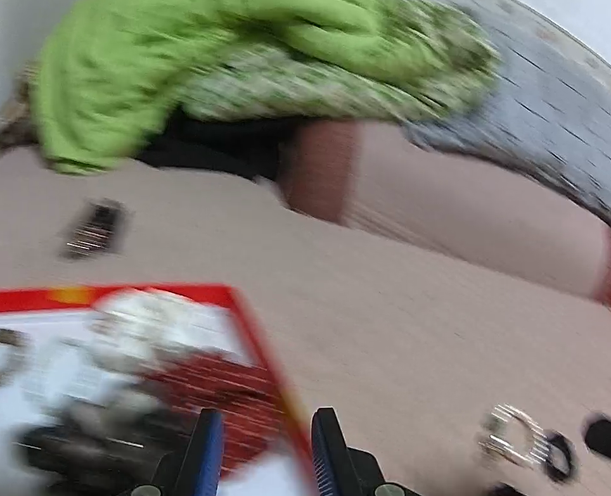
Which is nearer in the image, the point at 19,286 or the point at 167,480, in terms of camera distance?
the point at 167,480

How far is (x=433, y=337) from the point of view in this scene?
398mm

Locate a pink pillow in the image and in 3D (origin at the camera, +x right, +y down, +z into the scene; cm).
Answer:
[463, 213], at (27.9, -7.0, 65.3)

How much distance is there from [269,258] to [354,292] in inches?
4.17

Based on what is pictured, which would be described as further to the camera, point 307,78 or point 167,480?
point 307,78

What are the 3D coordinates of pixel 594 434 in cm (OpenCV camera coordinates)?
(15.1, 8.4, 14.0)

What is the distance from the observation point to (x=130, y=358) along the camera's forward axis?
0.215 meters

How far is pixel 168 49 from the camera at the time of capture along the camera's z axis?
53.3cm

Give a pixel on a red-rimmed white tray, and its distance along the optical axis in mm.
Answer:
[19, 297], 237 mm

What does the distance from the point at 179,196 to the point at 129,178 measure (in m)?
0.088

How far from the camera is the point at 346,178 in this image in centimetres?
62.7

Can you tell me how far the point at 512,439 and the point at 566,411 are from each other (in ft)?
0.413

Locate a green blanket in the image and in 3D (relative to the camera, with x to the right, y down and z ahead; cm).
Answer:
(209, 42), at (-14.9, -35.4, 57.8)

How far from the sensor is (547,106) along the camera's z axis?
657mm

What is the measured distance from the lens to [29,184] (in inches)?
17.79

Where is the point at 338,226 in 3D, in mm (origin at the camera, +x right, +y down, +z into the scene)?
(51, -34, 612)

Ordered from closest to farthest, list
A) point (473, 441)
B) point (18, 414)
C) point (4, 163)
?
point (18, 414) → point (473, 441) → point (4, 163)

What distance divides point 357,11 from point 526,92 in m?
0.354

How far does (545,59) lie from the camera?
0.673 meters

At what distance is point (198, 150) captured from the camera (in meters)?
0.615
